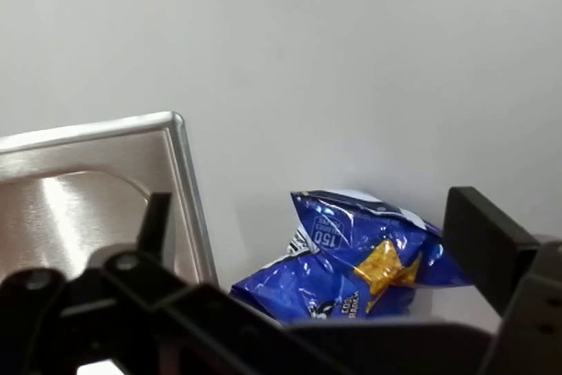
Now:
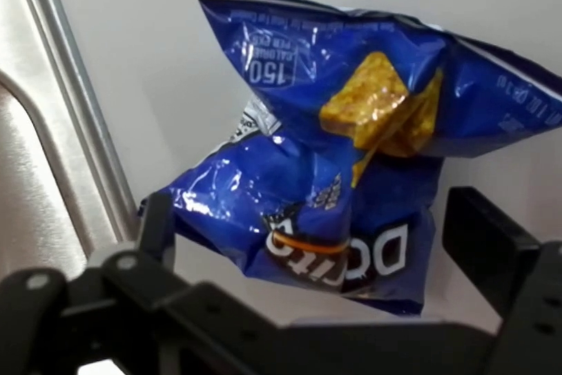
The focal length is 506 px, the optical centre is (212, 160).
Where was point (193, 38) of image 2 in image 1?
[271, 180]
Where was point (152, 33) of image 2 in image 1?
[245, 174]
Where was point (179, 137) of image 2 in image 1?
[251, 237]
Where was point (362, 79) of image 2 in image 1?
[378, 255]
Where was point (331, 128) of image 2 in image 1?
[358, 277]
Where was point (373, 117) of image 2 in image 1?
[382, 277]
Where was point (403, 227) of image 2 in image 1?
hidden
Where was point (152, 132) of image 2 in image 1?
[234, 232]
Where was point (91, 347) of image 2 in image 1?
on the gripper
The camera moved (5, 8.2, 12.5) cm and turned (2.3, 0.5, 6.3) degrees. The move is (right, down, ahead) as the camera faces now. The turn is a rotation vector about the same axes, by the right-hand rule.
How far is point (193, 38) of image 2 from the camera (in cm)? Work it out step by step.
In image 1: (271, 180)
Lens distortion: small
With the camera's turn undone = (271, 180) rotated by (-2.3, -0.5, -6.3) degrees = (270, 194)
Disparity in y = 194 - 38 = 156 px
Pixels from centre = 194 - 160 = 34 px
Depth = (focal length × move down - pixels from centre × move ahead) / disparity = (506 × 8.2 - 34 × 12.5) / 156 = (4149.2 - 425) / 156 = 3724.2 / 156 = 23.9 cm
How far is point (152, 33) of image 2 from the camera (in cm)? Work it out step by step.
In image 1: (245, 174)
Lens distortion: small
With the camera's turn undone = (245, 174) rotated by (-2.3, -0.5, -6.3) degrees = (243, 191)
Disparity in y = 191 - 33 = 158 px
Pixels from centre = 191 - 160 = 31 px
Depth = (focal length × move down - pixels from centre × move ahead) / disparity = (506 × 8.2 - 31 × 12.5) / 158 = (4149.2 - 387.5) / 158 = 3761.7 / 158 = 23.8 cm
